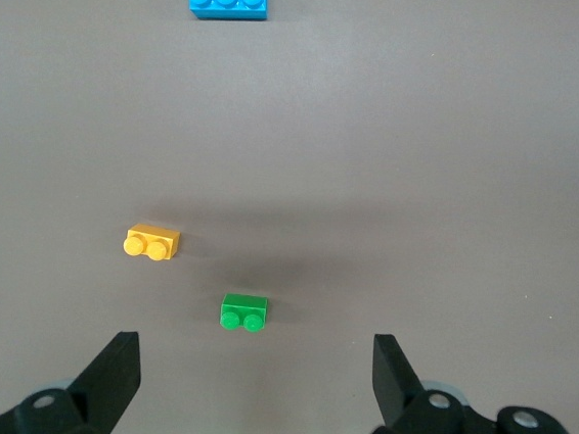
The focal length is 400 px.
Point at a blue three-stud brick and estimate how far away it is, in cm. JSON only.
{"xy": [213, 0], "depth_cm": 47.3}
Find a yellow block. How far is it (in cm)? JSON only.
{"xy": [156, 242], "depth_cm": 52.1}
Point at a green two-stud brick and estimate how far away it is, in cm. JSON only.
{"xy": [242, 310], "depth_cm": 54.9}
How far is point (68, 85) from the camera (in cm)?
53.7
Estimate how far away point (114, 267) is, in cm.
58.5
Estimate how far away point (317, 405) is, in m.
0.628
